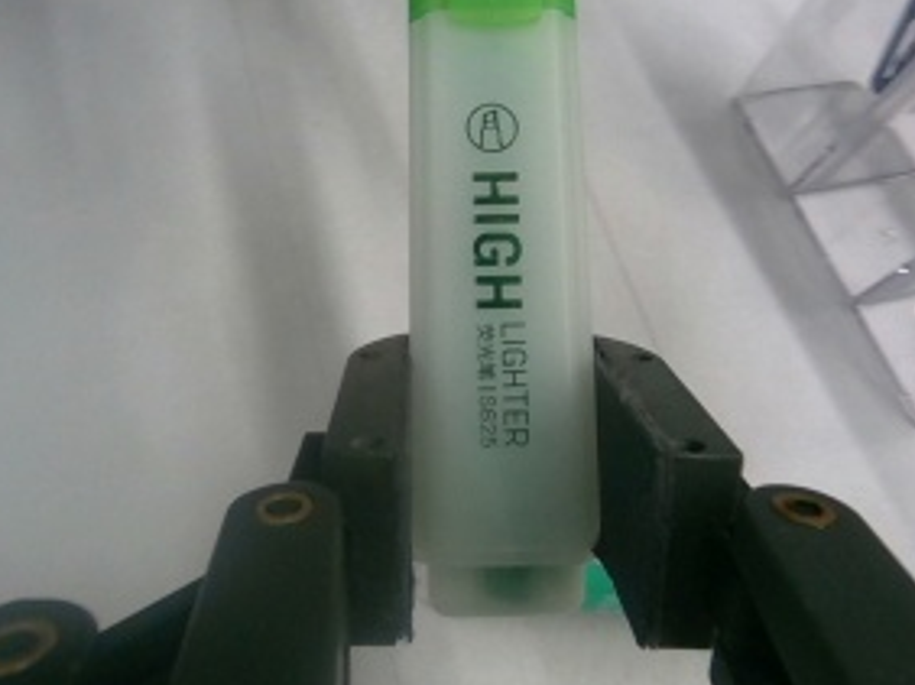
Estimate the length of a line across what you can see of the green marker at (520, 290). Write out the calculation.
Real size ≈ 2.1 cm
Edge pixels: (413, 290), (585, 290)
Apparent size = 585 − 413 = 172 px
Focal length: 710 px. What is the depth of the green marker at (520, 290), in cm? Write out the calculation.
Depth = focal length × real size / apparent size = 710 × 2.1 / 172 = 8.7 cm
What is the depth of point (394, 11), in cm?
23.2
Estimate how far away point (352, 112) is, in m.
0.212
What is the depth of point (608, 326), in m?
0.196
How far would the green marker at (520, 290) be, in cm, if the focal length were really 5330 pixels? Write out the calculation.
Depth = focal length × real size / apparent size = 5330 × 2.1 / 172 = 65.1 cm
